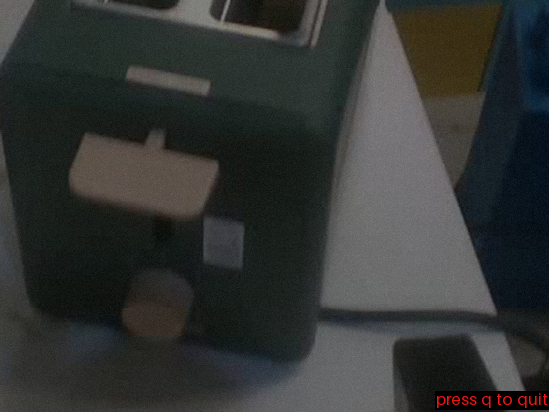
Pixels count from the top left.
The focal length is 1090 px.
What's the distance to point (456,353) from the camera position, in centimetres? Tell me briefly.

Roughly 17 cm.

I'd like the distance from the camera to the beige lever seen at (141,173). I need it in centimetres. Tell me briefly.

38 cm, roughly.

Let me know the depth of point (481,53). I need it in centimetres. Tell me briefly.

Roughly 140 cm.

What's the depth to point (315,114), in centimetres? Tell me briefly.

About 38 cm.

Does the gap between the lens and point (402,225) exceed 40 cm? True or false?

true

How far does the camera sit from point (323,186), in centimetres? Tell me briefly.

40 cm, roughly.

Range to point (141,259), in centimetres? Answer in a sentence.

That's 45 cm.

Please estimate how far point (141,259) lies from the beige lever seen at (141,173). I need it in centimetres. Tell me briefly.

Around 8 cm.

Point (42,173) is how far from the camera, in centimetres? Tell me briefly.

42 cm, roughly.

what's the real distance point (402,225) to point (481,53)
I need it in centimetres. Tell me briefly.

Straight line: 88 cm.

